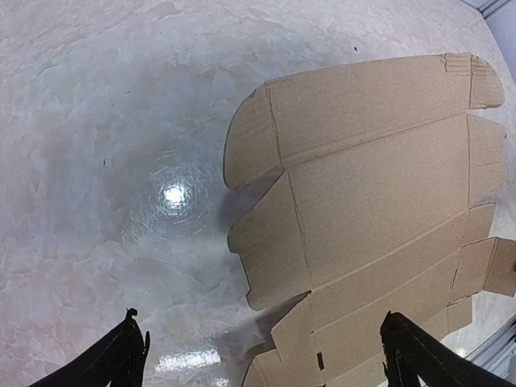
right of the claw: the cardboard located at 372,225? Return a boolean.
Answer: true
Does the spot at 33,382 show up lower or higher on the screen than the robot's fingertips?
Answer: lower
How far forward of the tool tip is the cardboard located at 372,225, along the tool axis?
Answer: 9.8 centimetres
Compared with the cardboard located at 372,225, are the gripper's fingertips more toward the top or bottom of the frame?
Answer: bottom
